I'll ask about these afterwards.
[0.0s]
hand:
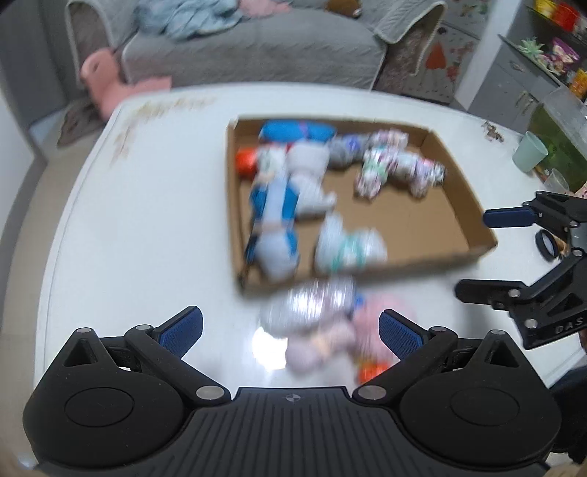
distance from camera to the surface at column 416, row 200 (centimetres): 34
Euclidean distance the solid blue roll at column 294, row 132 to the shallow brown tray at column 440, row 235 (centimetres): 23
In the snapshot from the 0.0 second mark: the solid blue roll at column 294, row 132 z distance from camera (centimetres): 32
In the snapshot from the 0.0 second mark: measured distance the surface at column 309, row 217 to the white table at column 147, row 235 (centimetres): 19
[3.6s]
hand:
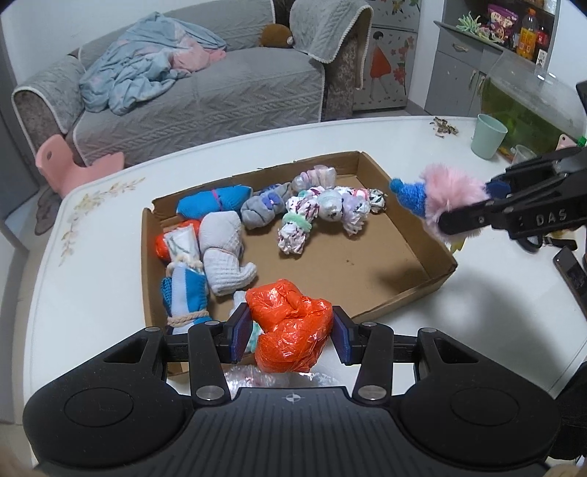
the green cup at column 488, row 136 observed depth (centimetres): 41
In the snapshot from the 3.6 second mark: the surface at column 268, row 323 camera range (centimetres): 14
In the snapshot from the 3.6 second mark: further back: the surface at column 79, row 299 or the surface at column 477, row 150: surface at column 477, row 150
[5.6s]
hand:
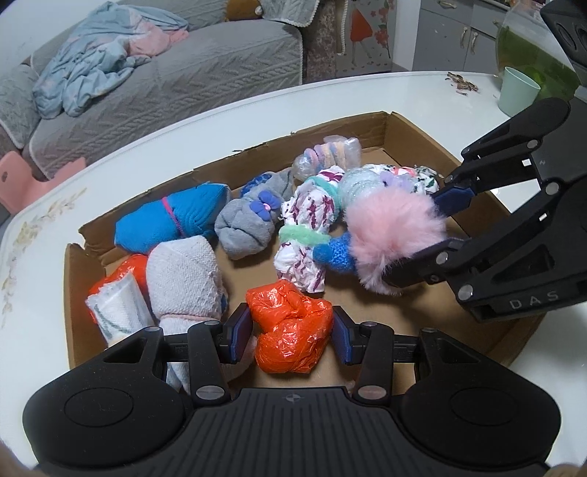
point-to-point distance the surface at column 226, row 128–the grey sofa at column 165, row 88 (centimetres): 66
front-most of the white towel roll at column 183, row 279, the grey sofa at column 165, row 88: white towel roll
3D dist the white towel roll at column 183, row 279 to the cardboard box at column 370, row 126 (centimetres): 20
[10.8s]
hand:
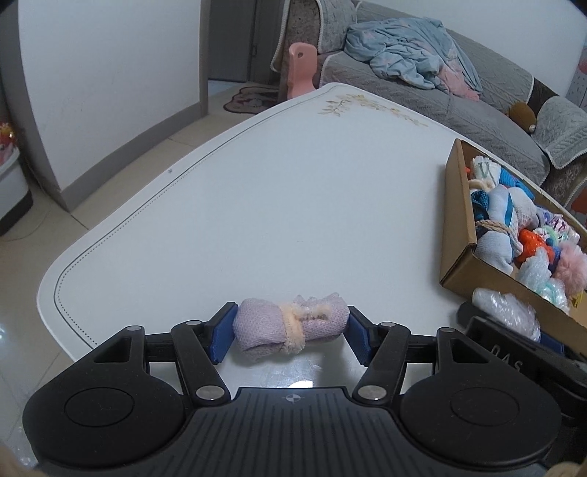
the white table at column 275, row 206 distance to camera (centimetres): 24
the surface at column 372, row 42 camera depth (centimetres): 92
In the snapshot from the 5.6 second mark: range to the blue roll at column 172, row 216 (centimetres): 17
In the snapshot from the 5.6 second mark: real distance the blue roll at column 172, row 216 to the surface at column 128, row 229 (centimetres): 4
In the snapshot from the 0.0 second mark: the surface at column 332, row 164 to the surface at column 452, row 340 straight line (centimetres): 29
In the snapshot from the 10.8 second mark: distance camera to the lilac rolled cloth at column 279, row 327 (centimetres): 13
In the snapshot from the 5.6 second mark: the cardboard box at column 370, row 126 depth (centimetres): 23
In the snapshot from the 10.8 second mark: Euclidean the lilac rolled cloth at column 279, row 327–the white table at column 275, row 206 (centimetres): 13
